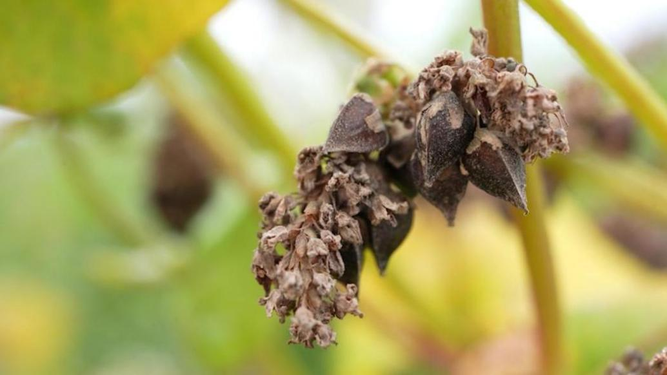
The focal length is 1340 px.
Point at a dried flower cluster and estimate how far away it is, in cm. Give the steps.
Location: (396, 169)
Edges: (260, 299), (524, 67)
Span in pixels = √((524 - 260)² + (299 - 67)²) = 351 px
True span ≈ 2.4 cm
Distance = focal length × true span / span in pixels = 1340 × 2.4 / 351 = 9.2 cm
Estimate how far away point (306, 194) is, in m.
0.093
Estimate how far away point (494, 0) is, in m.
0.092
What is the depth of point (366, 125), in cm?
9.4
